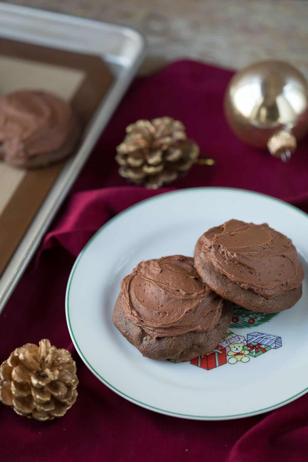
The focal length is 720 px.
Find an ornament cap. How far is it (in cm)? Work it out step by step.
Location: (282, 144)
Edges: (281, 160), (285, 130)
Size in the image = √((285 − 281)² + (160 − 130)²) = 30 px
Real size ≈ 2.3 cm
Distance from the camera = focal length × real size ÷ size in the image = 720 × 2.3 ÷ 30 = 55.2 cm
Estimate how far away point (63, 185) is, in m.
0.530
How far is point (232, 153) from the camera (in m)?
0.596
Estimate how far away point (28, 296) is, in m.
0.486
